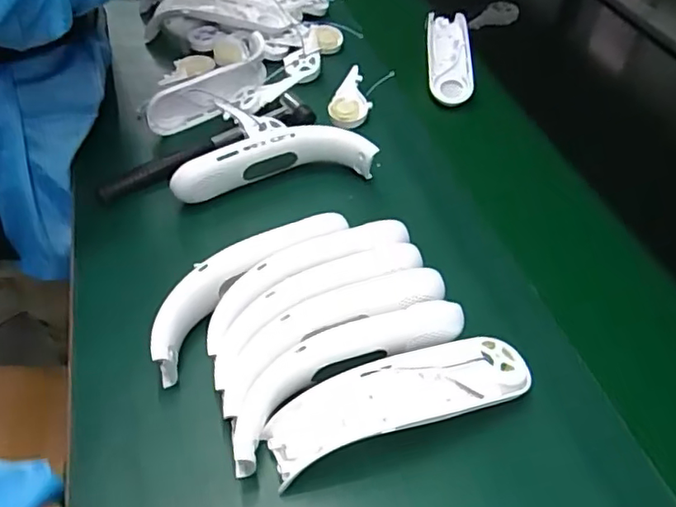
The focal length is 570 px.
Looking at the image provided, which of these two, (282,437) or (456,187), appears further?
(456,187)

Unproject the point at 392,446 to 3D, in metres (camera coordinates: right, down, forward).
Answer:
(0.038, 0.137, 0.410)

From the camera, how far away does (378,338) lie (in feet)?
1.356

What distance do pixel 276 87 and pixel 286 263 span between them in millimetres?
295

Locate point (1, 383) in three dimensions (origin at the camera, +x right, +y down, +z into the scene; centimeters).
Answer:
(-47.2, 18.2, 77.9)

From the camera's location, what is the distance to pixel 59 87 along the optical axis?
0.557m

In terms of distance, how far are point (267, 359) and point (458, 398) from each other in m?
0.136

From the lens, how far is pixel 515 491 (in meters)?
0.426

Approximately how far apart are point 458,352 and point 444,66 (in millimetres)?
432

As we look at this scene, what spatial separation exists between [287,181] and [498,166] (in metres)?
0.247

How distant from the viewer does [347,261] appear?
452 mm

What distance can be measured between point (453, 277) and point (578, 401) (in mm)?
155

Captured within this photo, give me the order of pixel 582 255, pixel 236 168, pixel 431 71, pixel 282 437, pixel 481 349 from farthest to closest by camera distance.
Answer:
pixel 431 71 > pixel 582 255 > pixel 236 168 > pixel 481 349 > pixel 282 437

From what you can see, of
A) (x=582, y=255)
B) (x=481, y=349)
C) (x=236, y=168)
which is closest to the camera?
(x=481, y=349)

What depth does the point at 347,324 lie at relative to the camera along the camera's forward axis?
414 millimetres

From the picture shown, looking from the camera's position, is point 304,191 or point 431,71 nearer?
point 304,191

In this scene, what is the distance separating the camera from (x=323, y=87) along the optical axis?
70.9cm

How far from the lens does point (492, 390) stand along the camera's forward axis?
40.7 cm

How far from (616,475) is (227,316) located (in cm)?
30.2

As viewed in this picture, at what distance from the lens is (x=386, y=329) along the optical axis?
41.5 centimetres

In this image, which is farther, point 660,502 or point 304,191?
point 304,191

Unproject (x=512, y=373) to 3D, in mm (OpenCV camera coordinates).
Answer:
(124, 86, 420)

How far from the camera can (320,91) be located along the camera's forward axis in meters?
0.703
